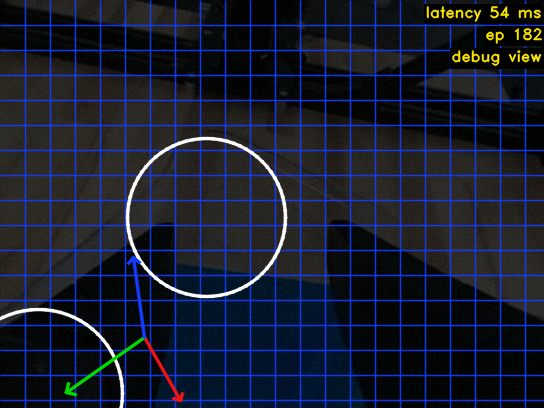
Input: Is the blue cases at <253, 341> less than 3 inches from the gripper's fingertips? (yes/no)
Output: No.
